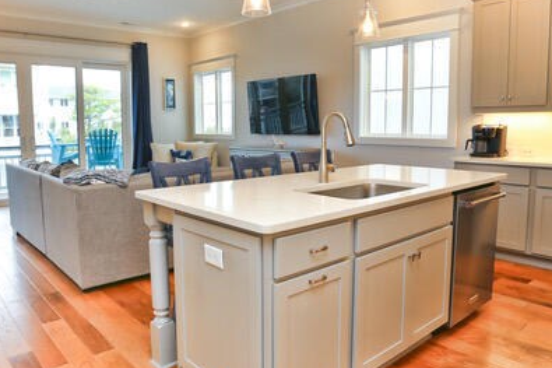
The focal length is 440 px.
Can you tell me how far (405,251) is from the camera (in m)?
2.16

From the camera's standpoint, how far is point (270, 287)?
5.19 ft

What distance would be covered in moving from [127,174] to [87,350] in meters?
1.39

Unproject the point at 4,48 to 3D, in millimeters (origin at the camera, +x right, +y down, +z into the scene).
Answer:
(-3884, -1940, 6001)

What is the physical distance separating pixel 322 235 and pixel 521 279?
101 inches

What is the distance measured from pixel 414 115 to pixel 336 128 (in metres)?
1.03

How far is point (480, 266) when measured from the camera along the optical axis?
109 inches

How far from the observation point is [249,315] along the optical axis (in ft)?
5.37

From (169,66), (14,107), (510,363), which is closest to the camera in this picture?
(510,363)

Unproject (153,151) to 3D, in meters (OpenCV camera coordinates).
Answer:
(-2.09, -0.55, 7.29)

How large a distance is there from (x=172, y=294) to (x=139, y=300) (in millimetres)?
239

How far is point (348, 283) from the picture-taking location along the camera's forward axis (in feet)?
6.15

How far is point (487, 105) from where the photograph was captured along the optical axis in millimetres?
4024

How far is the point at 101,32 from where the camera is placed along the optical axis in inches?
270

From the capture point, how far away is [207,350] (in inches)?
73.7

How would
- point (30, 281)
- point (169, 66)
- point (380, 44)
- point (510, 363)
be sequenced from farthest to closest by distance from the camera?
point (169, 66), point (380, 44), point (30, 281), point (510, 363)

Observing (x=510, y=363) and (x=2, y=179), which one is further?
(x=2, y=179)

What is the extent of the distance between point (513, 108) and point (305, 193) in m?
2.64

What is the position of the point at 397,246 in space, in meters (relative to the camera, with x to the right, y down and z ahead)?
(0.56, 0.29, 2.10)

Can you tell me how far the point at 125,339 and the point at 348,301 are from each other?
1400 mm

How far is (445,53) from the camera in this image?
14.8 feet

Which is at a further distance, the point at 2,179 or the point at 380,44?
the point at 2,179

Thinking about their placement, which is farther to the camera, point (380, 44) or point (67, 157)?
point (67, 157)
